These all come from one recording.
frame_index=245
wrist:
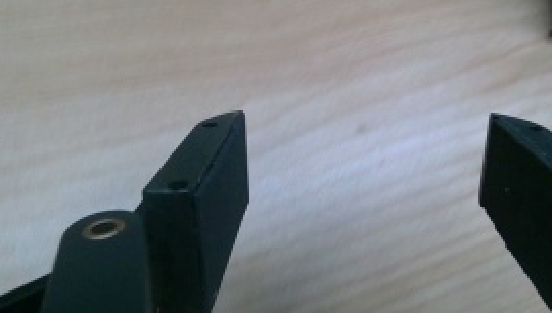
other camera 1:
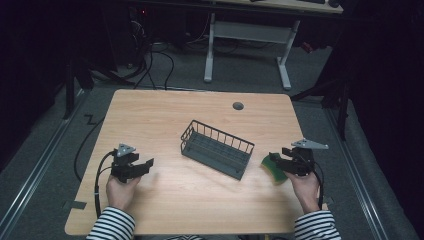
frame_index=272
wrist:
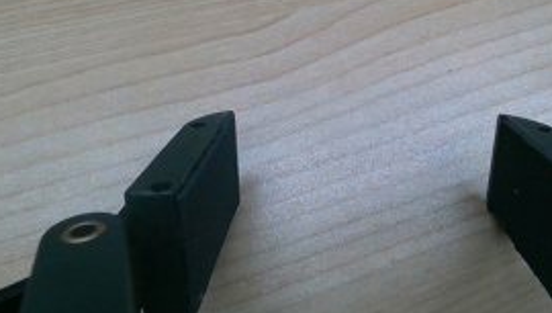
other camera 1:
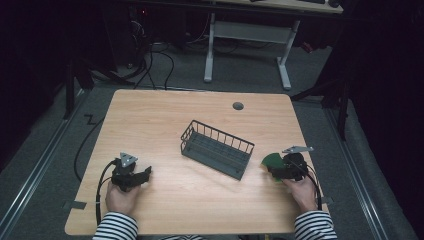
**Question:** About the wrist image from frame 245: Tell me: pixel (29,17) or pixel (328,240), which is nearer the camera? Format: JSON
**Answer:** {"value": "pixel (328,240)"}

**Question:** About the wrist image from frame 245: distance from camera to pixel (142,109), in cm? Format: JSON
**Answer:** {"value_cm": 15}

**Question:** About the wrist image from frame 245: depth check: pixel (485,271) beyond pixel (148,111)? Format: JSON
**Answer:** {"value": false}

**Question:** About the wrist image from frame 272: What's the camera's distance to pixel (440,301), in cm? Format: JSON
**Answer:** {"value_cm": 10}

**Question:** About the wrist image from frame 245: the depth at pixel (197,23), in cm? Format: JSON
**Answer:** {"value_cm": 17}

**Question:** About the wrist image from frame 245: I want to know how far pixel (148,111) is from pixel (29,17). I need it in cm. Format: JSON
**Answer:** {"value_cm": 6}

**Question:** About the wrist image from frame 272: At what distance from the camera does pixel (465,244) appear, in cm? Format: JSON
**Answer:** {"value_cm": 10}

